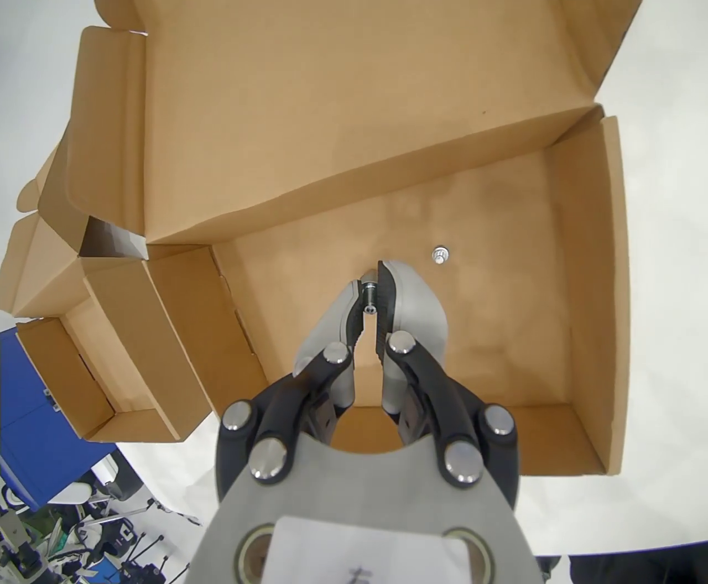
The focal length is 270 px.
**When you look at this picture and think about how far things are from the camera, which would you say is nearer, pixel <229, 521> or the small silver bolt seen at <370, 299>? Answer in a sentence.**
It's pixel <229, 521>.

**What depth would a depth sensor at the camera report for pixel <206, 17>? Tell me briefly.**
About 7 inches from the camera.

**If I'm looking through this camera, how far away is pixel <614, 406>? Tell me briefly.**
Around 6 inches.

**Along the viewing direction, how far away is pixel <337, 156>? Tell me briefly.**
6 inches or so.

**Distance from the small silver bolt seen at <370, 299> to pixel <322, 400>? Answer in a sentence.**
My estimate is 2 inches.

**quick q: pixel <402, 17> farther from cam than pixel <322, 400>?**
Yep

